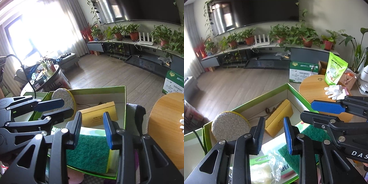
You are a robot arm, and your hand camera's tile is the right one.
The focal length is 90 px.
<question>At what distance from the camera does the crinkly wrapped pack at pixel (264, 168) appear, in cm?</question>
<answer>10.7 centimeters</answer>
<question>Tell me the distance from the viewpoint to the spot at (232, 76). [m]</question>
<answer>1.355 meters</answer>
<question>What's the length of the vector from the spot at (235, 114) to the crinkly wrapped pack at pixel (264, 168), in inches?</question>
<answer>5.3 inches</answer>
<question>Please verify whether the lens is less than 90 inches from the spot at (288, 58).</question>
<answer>yes</answer>
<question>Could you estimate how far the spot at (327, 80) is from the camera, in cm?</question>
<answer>48.9 centimeters</answer>
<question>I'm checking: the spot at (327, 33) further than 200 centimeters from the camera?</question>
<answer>no</answer>
